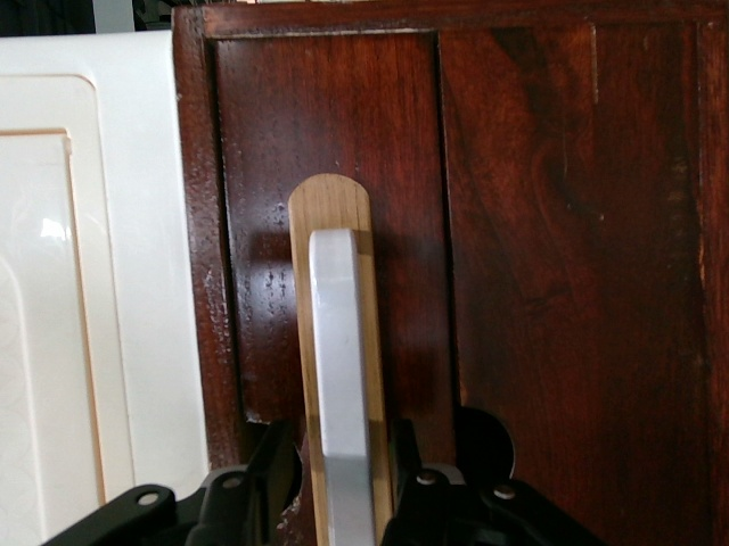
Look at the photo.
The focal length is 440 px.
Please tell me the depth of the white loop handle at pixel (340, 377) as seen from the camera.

132 millimetres

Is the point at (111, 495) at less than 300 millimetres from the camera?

Yes

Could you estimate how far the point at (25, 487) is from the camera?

165 millimetres

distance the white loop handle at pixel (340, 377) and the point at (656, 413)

128 millimetres

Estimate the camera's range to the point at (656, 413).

169 millimetres

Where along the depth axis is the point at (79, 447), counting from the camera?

164 millimetres

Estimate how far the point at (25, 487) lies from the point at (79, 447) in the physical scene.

25 millimetres

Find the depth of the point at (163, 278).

160 millimetres

